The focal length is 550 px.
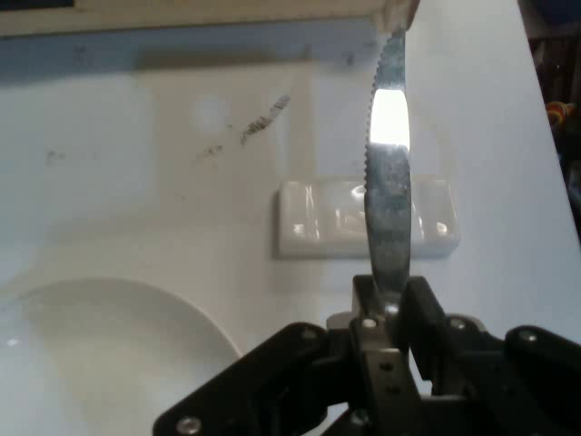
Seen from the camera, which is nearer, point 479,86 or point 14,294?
point 14,294

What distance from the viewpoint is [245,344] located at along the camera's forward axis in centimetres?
30.7

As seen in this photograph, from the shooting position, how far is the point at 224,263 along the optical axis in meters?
0.322

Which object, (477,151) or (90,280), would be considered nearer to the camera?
(90,280)

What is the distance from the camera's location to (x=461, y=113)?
0.365m

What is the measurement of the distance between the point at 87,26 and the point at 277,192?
163 millimetres

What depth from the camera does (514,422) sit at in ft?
0.312

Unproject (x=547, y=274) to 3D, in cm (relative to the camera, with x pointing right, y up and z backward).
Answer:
(15.3, -3.4, -33.0)

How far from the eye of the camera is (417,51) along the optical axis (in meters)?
0.381

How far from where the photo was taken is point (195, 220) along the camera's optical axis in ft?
1.083

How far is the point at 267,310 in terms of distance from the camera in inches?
12.36

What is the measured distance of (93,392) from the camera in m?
0.289

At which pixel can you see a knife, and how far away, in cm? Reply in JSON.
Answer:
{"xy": [388, 173], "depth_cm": 18.0}

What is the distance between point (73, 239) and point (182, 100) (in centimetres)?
11.1

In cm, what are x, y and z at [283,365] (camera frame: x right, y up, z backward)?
(-0.2, -3.3, -12.3)

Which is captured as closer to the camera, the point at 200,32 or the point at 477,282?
the point at 477,282

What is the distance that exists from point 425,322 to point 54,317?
0.215 metres

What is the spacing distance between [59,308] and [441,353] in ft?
0.723
